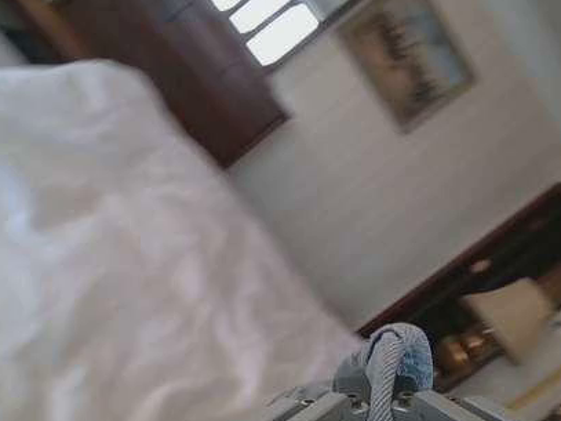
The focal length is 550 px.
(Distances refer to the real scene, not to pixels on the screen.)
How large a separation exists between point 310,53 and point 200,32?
787 millimetres

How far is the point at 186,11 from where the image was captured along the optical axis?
2.925 meters

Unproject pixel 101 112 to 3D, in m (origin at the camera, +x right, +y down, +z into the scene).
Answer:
(-0.335, -0.182, 1.091)

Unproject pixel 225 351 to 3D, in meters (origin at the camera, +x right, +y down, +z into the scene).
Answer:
(-0.081, 0.208, 0.802)

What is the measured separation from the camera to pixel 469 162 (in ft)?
12.068

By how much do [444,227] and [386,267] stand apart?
19.80 inches

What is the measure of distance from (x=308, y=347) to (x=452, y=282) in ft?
9.042

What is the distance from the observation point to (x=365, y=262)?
12.596 ft

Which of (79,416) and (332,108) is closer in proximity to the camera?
(79,416)

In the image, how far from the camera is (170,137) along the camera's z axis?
1422mm

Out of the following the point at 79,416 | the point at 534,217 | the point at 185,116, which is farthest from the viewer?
the point at 534,217

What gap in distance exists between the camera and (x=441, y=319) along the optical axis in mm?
3806

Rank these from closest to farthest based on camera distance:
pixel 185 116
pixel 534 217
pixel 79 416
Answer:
pixel 79 416, pixel 185 116, pixel 534 217

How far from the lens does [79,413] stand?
480mm

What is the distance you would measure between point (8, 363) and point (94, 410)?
9.0 centimetres

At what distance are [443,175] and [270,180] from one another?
118.2 cm

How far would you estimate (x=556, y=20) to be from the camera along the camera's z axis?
3205mm

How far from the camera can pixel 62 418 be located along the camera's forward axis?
0.457 meters

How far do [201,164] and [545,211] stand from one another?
2975 mm

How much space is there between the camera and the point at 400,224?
12.389 ft

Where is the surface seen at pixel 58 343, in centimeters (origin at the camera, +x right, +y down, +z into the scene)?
(-20.5, 12.4, 51.9)

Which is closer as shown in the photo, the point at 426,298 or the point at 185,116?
the point at 185,116

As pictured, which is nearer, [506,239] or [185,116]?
[185,116]
